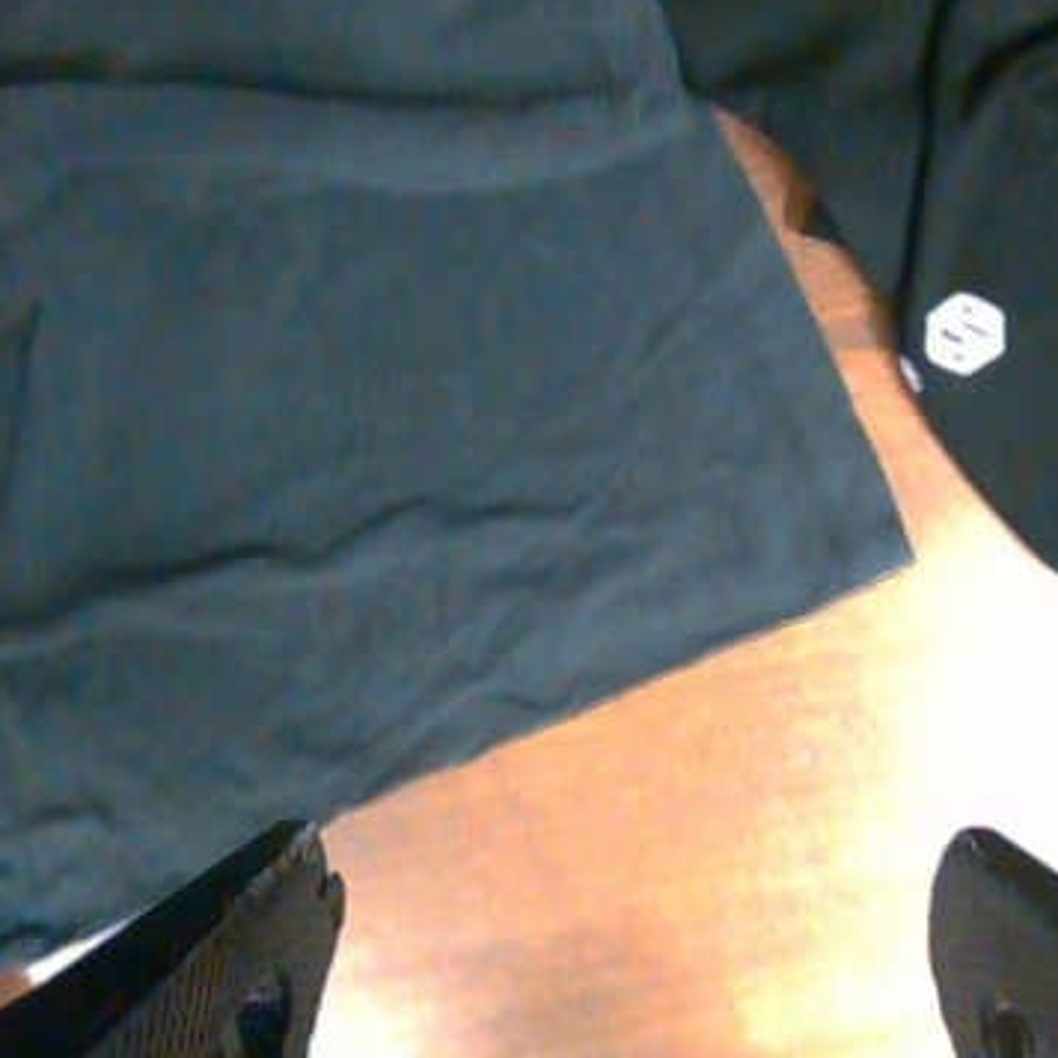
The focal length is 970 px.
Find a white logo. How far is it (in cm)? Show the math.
Position in the image: (967, 343)
Opposite edges: (965, 295), (965, 375)
Size in pixels = 375 - 295 = 80 px
Physical size: about 2.5 cm
Distance from the camera = focal length * physical size / size in pixels = 970 * 2.5 / 80 = 30.3 cm
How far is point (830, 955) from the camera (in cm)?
36.6
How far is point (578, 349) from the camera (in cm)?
34.5
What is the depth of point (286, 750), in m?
0.386
